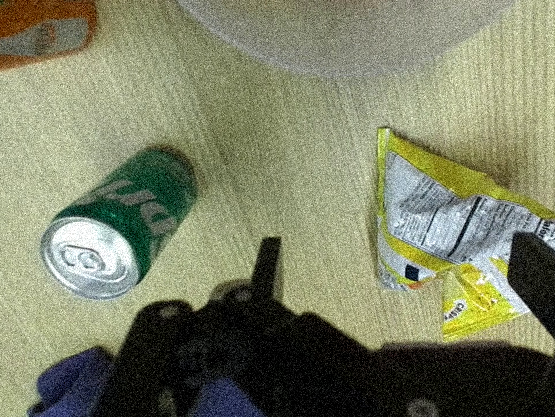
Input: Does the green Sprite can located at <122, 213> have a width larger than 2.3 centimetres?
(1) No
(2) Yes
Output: (2)
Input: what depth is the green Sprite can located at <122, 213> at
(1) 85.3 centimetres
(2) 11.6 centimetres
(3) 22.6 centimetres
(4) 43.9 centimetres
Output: (3)
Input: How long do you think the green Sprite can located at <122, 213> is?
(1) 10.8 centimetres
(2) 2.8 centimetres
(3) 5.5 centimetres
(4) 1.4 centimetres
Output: (1)
